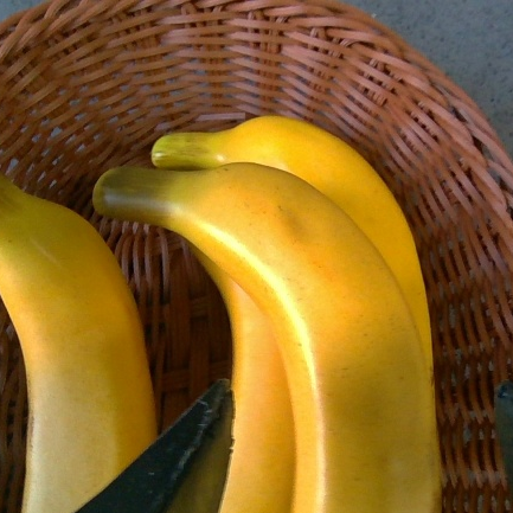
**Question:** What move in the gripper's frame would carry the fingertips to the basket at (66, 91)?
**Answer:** left by 11.6 cm; up by 4.4 cm; forward by 13.2 cm

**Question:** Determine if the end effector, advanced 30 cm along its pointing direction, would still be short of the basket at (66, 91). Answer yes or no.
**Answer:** no

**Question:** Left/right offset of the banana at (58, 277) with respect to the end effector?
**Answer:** left by 8.8 cm

